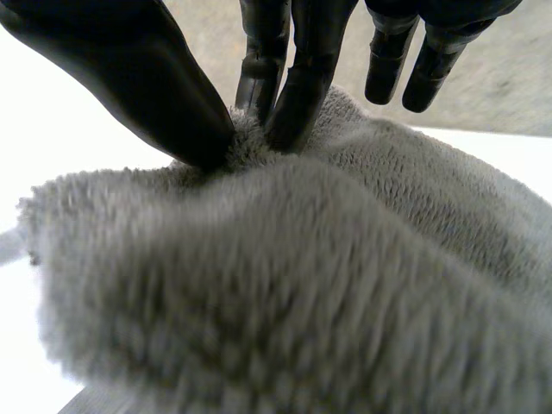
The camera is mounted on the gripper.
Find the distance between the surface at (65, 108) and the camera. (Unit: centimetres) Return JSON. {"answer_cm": 71.2}
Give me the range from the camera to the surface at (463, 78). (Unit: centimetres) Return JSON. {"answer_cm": 56.4}
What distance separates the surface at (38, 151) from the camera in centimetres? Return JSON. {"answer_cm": 58.3}
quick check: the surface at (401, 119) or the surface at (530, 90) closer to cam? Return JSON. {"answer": "surface at (530, 90)"}
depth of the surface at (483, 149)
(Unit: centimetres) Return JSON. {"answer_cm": 49.0}
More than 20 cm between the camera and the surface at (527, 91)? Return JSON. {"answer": true}
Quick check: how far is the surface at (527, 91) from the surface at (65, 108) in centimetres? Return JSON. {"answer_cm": 85.7}
